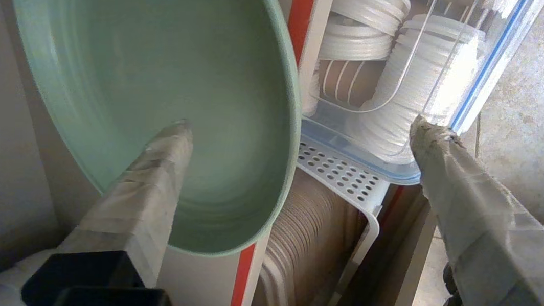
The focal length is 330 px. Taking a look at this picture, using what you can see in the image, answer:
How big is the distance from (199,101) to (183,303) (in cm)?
21.7

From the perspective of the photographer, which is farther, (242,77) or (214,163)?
(214,163)

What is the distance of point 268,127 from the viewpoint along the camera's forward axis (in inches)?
5.84

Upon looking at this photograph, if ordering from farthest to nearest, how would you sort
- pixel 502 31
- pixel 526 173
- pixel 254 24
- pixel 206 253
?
pixel 526 173, pixel 502 31, pixel 206 253, pixel 254 24

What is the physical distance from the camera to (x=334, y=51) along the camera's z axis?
1.120 feet

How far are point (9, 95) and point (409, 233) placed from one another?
51.0 centimetres

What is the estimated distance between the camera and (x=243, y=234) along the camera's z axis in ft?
0.565

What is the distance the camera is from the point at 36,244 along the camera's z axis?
1.210 feet

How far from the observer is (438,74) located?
293 millimetres

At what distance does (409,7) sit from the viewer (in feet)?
0.998

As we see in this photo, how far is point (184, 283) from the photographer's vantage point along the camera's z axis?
28.5cm

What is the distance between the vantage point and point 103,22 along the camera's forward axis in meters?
0.185

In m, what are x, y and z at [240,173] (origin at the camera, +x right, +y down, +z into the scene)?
(-0.017, 0.011, 0.181)

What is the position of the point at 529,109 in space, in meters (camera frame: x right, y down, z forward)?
(0.408, -0.070, 0.504)

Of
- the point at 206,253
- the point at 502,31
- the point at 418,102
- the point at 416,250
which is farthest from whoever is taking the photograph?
the point at 416,250

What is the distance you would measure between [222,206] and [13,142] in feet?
0.812

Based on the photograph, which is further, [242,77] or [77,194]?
[77,194]

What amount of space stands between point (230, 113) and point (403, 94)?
0.726 feet

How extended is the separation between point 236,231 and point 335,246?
1.232ft

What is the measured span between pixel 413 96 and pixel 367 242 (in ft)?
0.704

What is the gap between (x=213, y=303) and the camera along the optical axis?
0.877 ft

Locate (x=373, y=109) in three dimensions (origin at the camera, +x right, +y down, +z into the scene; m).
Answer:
(0.106, -0.046, 0.341)
